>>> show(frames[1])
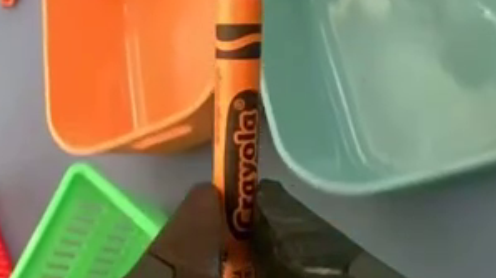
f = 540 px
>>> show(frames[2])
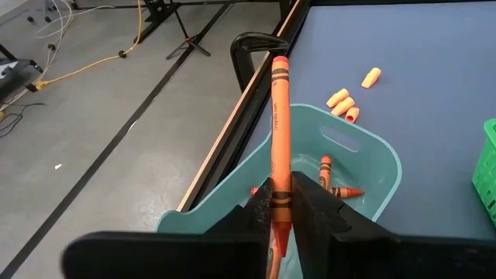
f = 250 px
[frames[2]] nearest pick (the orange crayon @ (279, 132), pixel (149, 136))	orange crayon @ (279, 132)
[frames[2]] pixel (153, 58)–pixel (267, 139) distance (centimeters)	214.1
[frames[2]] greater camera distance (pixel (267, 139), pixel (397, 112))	pixel (397, 112)
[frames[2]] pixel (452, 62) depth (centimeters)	27.5
